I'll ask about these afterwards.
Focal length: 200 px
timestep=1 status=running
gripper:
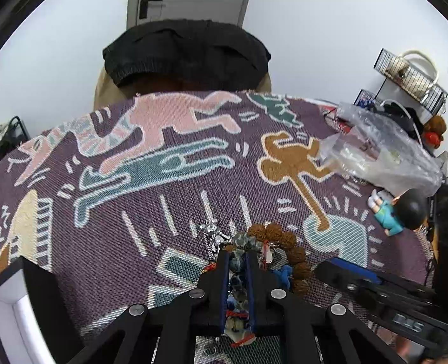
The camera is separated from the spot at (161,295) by 15.0 cm.
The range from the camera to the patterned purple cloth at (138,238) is 18.3 cm.
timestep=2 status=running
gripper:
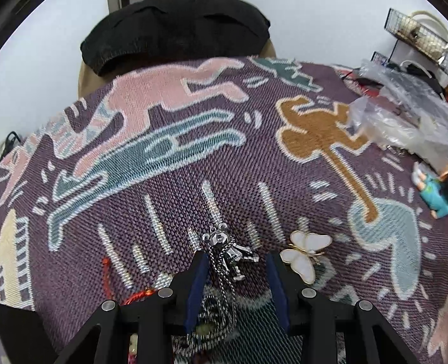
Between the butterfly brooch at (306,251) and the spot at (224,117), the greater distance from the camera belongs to the spot at (224,117).
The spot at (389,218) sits 14.2 cm from the camera.
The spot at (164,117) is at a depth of 21.6 cm.
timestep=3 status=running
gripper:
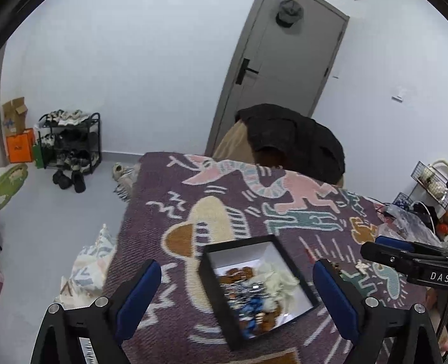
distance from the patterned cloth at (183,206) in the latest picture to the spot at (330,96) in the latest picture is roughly 171.9 cm
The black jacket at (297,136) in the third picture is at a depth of 70.0 cm.
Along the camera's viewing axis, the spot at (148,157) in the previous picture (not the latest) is 17.8 cm out.
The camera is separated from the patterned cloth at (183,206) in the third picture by 34.1 cm.
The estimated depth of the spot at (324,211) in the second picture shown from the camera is 14.7 cm.
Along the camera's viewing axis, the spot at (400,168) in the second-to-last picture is 18.5 cm out.
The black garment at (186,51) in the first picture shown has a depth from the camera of 44.4 cm.
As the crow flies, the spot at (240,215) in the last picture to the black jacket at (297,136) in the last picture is 48.3 cm.
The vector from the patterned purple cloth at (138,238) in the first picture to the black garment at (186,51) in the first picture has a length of 49.2 cm.
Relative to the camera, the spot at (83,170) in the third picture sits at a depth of 137.4 cm.
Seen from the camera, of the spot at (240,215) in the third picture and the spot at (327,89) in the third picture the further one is the spot at (327,89) in the third picture.
